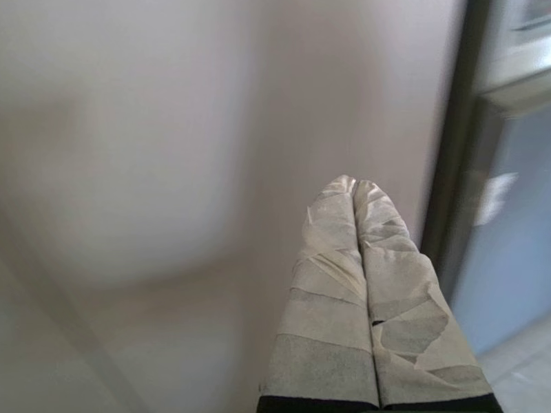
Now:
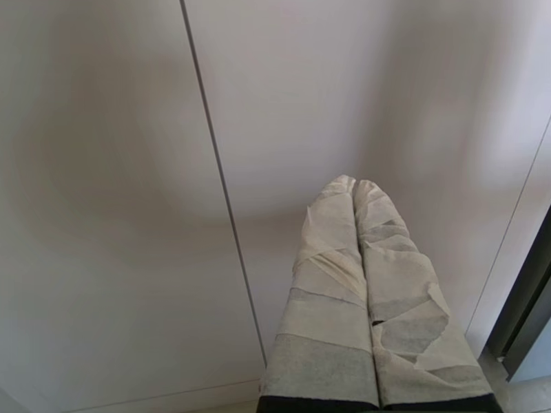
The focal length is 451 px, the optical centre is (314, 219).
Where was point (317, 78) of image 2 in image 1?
[116, 162]
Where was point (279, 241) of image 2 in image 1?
[136, 339]
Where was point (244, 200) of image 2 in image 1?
[74, 312]
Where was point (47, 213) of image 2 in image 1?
out of view
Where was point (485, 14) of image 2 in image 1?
[294, 55]
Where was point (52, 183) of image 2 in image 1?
out of view
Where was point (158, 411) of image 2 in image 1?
out of view
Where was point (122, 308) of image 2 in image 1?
out of view
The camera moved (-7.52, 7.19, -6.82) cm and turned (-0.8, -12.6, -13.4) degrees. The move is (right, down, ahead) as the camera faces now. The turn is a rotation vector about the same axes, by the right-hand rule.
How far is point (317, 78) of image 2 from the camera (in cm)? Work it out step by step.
Match in image 1: (116, 162)
Lens distortion: small
Corrected for the turn = (116, 162) rotated by (0.8, 12.6, 13.4) degrees = (242, 129)
Shift in x = 242 - 317 = -75 px
Pixels from centre = 242 - 314 = -72 px
Depth = (focal length · move right - pixels from centre · move ahead) / shift = (451 · (-7.52) - (-72) · (-6.82)) / (-75) = (-3391.52 - 491.04) / (-75) = -3882.56 / (-75) = 51.8 cm
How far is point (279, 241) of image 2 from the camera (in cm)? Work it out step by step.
Match in image 1: (136, 339)
Lens distortion: small
Corrected for the turn = (136, 339) rotated by (0.8, 12.6, 13.4) degrees = (222, 294)
Shift in x = 222 - 279 = -57 px
Pixels from centre = 222 - 314 = -92 px
Depth = (focal length · move right - pixels from centre · move ahead) / shift = (451 · (-7.52) - (-92) · (-6.82)) / (-57) = (-3391.52 - 627.44) / (-57) = -4018.96 / (-57) = 70.5 cm
